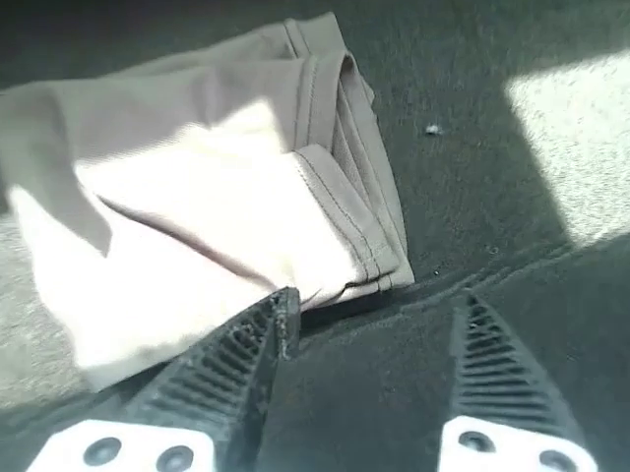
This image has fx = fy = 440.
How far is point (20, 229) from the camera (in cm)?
22.1
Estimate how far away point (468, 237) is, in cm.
25.6
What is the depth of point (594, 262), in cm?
26.2
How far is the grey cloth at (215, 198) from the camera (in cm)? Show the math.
Physical span ≈ 17.9 cm
Edges: (27, 245), (386, 156)
Apparent span = sqrt((386 - 27)^2 + (245 - 156)^2) = 370 px
Depth = focal length * physical span / apparent span = 440 * 17.9 / 370 = 21.3 cm
